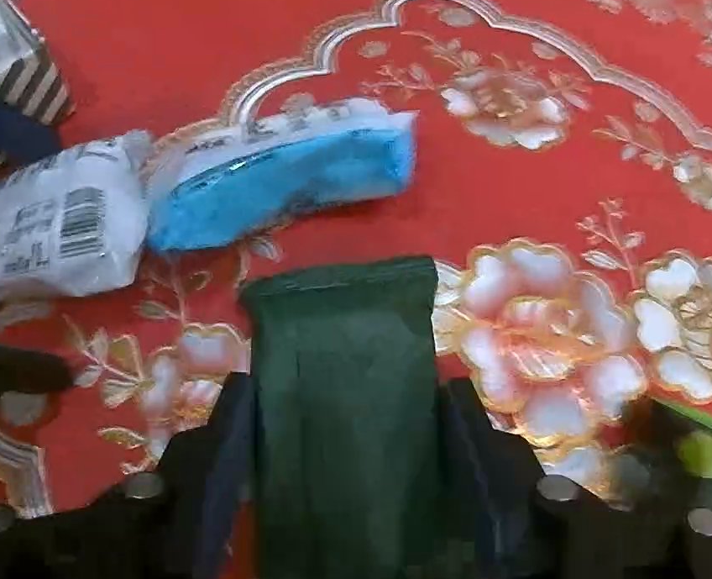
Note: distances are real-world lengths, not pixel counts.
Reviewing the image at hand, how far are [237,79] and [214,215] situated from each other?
0.086m

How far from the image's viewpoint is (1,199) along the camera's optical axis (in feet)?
0.454

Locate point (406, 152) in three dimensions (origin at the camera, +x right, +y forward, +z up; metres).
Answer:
(0.014, 0.134, 0.036)

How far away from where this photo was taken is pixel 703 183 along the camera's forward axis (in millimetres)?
167

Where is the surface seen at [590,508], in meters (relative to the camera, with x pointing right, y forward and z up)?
(0.038, 0.072, -0.036)

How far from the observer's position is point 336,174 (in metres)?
0.135

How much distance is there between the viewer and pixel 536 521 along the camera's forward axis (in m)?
0.074

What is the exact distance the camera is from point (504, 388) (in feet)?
0.432

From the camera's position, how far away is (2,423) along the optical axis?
12.3 centimetres

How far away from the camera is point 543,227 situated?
0.510ft

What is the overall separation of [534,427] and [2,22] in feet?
0.848

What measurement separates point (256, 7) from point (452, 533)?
8.88 inches

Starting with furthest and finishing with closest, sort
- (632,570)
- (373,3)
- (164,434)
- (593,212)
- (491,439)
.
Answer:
1. (373,3)
2. (593,212)
3. (164,434)
4. (491,439)
5. (632,570)

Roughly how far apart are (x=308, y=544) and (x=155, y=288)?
3.32 inches

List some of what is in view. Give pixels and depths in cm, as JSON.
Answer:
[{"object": "dark green packet", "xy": [344, 391], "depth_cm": 12.0}]

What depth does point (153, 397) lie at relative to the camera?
0.424 feet

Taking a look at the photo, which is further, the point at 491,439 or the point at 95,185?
the point at 95,185

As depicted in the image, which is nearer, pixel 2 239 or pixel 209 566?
pixel 209 566
